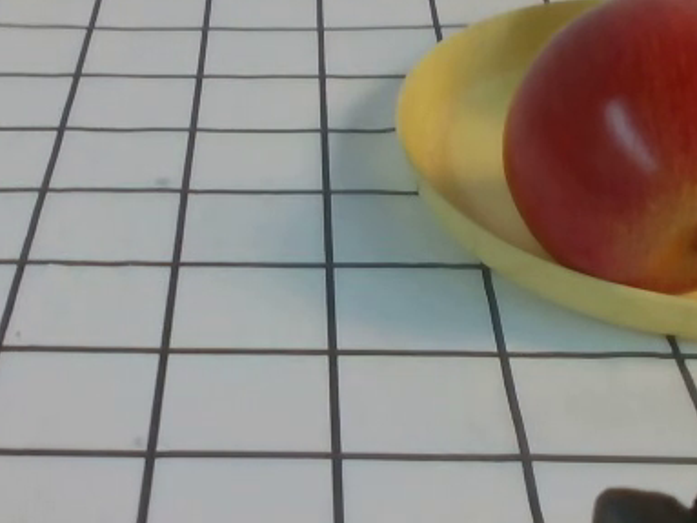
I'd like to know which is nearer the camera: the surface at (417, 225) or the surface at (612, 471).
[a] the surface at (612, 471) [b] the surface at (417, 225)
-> [a]
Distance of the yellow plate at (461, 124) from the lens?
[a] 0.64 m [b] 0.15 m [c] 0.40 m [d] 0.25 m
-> [c]
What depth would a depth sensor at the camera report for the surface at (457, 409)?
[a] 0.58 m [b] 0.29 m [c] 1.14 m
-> [b]
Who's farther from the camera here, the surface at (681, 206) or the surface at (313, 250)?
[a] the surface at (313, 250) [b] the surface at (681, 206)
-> [a]
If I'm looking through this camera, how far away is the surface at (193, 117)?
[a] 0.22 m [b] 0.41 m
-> [b]
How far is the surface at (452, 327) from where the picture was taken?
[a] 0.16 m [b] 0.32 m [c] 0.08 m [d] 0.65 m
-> [b]
